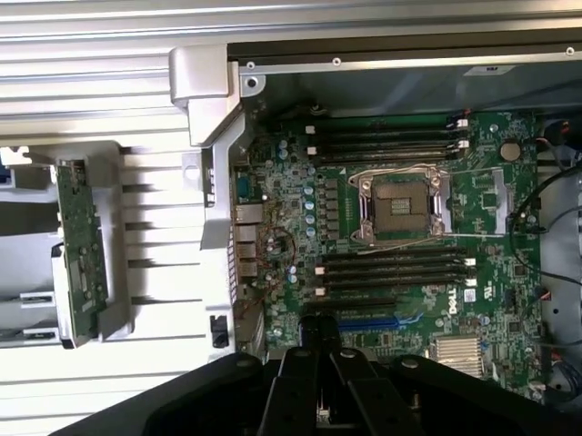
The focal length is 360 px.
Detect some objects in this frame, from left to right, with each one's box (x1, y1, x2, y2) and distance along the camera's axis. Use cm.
- green computer motherboard: [235, 113, 542, 400], 35.7 cm
- silver heatsink: [434, 336, 483, 378], 35.7 cm
- black cable: [509, 165, 582, 286], 33.9 cm

